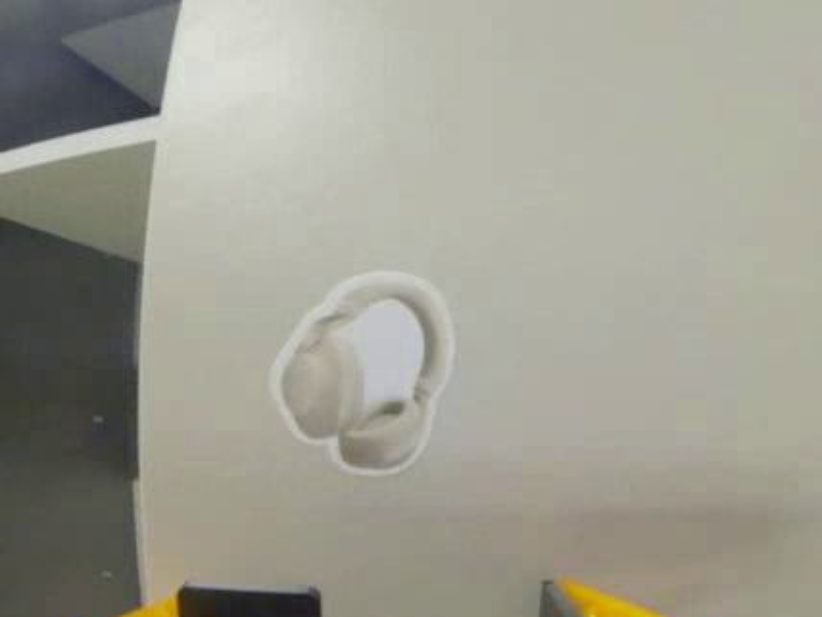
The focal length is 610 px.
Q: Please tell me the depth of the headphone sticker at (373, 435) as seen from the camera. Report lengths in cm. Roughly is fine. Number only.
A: 16
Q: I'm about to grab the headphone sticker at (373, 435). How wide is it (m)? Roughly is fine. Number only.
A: 0.04
